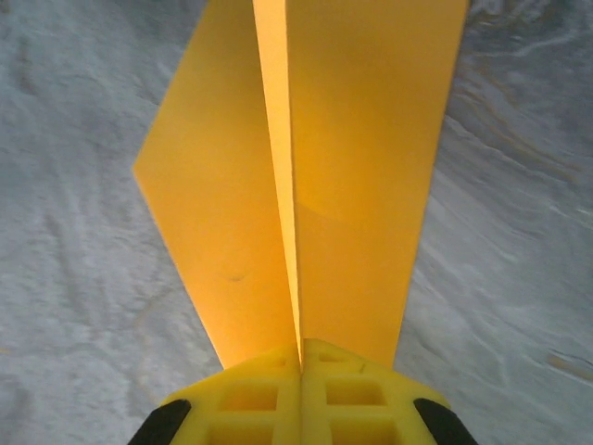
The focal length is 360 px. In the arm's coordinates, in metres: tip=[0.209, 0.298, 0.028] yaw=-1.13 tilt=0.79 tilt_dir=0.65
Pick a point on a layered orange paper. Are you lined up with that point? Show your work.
Layered orange paper: pixel (320, 269)
Where the gripper would land, going straight down: (310, 358)
Offset right in the image ~ 0.004 m
Offset up in the image ~ 0.026 m
Image right, in the arm's axes = (cos(yaw), sin(yaw)) = (cos(-1.13), sin(-1.13)) = (0.427, -0.904)
Image up, in the arm's axes = (-sin(yaw), cos(yaw)) = (0.904, 0.427)
Move = offset right * image right + offset up * image up = 0.004 * (0.427, -0.904) + 0.026 * (0.904, 0.427) = (0.025, 0.007) m
Goal = tip + move = (0.209, 0.298) + (0.025, 0.007) = (0.234, 0.305) m
Length of the move = sqrt(0.025**2 + 0.007**2) = 0.026 m
Lined up (within 0.02 m)? 0.026 >= 0.02, so no
